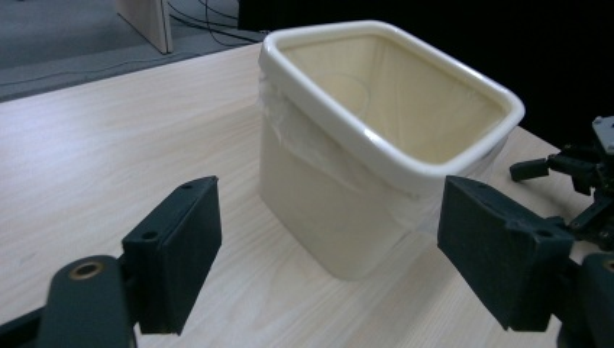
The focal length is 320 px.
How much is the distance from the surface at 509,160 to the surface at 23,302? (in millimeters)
about 546 mm
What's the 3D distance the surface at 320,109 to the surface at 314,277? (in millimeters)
about 153 mm
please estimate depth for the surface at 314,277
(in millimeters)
about 270 mm
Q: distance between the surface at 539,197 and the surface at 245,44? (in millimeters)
about 1821 mm
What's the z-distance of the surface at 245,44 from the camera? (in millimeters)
about 1887 mm
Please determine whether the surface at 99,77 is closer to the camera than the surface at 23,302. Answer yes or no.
no
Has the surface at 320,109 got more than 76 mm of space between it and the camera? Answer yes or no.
yes
